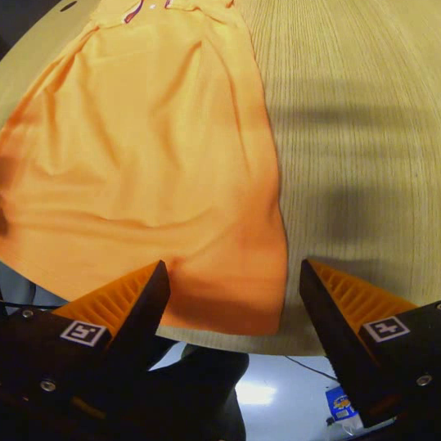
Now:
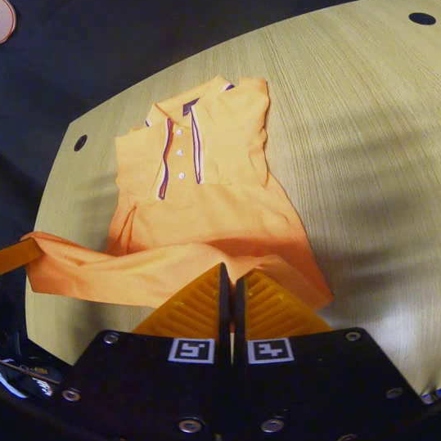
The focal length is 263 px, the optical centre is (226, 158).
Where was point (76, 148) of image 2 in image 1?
[62, 10]
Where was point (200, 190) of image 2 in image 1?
[165, 12]
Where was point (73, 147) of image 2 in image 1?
[59, 10]
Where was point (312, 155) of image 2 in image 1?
[273, 3]
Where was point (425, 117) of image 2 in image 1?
[385, 6]
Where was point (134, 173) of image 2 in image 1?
[109, 8]
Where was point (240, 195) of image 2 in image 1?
[197, 14]
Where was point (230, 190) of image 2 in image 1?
[190, 12]
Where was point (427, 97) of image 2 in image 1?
[392, 0]
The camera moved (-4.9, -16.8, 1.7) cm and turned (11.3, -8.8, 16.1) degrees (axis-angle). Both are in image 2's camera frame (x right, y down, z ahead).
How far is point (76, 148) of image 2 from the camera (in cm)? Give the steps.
Match in image 1: (62, 10)
Lens distortion: too large to triangulate
Depth ≈ 60.0 cm
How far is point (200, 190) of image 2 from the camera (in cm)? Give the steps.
Match in image 1: (165, 12)
Lens distortion: too large to triangulate
Depth ≈ 30.8 cm
